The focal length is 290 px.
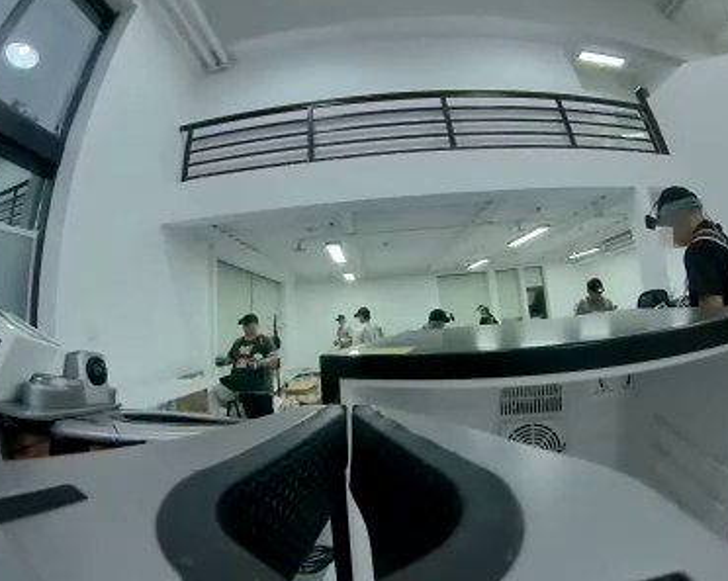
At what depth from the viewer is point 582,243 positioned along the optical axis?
14.561 ft

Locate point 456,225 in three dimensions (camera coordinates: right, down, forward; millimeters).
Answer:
(1299, -885, 3975)

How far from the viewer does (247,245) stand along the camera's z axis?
14.383 feet

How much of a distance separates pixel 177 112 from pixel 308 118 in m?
1.65

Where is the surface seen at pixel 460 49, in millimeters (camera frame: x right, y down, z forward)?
(1237, -2929, 2903)

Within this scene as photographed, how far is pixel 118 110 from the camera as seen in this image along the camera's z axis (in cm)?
193.2

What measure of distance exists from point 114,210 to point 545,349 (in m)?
3.12

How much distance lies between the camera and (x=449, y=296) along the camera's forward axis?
5084 mm

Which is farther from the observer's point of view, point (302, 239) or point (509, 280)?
point (509, 280)

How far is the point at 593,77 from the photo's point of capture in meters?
2.94

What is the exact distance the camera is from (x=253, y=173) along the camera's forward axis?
2827mm

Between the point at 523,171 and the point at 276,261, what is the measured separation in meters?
3.98

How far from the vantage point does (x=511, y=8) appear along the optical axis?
249.8 centimetres

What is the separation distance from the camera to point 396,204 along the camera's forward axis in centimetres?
285.5

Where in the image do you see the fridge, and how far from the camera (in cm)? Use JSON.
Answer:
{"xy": [603, 400], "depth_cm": 34.6}

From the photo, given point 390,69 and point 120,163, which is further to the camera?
point 390,69

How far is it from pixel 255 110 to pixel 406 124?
5.781 feet

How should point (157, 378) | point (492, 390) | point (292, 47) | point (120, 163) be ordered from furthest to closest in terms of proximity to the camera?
point (292, 47) > point (157, 378) > point (120, 163) > point (492, 390)
